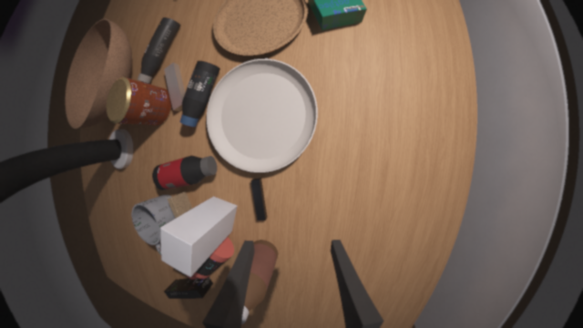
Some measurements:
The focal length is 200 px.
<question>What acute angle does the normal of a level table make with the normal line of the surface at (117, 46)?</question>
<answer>about 84°</answer>
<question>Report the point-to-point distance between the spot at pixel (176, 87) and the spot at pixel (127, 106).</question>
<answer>about 10.3 centimetres</answer>
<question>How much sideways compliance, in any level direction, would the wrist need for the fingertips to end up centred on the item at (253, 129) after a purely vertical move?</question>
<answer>about 13.6 centimetres</answer>
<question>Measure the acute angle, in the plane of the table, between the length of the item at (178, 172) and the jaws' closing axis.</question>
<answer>about 11°</answer>
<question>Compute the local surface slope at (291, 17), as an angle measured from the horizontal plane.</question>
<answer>about 0°</answer>
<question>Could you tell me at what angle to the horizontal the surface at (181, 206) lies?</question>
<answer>about 90°</answer>
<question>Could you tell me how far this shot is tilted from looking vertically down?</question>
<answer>about 10°</answer>
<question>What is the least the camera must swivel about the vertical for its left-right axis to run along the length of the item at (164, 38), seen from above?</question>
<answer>about 65°</answer>
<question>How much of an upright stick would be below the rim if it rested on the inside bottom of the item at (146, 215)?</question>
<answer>about 7.2 centimetres</answer>
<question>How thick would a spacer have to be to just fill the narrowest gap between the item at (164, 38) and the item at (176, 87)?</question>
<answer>about 2.1 centimetres</answer>
